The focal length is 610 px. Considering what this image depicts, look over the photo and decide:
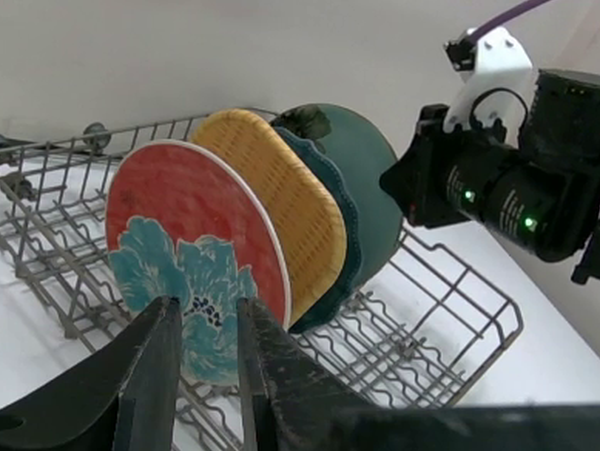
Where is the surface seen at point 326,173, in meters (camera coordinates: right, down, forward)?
(0.022, -0.045, 0.539)

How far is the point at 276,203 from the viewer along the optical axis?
526 millimetres

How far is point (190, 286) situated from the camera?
495 millimetres

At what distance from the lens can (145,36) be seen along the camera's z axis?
27.51 inches

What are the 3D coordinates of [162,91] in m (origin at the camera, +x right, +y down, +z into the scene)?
(-0.174, -0.168, 0.752)

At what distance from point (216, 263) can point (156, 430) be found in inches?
14.23

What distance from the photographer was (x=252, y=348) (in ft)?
0.348

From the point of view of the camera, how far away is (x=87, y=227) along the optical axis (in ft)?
2.084

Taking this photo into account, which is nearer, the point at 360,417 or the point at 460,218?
the point at 360,417

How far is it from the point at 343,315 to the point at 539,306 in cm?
37.3

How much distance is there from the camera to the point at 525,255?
104.7cm

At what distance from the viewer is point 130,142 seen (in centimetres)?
76.0

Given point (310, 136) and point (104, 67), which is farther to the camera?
point (104, 67)

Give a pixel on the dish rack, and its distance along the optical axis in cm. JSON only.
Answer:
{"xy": [434, 325], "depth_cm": 76.8}

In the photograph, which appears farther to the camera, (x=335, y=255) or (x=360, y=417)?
(x=335, y=255)

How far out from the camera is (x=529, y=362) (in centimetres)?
79.8

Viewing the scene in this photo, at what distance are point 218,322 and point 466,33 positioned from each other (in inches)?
11.33

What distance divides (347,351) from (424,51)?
0.457 metres
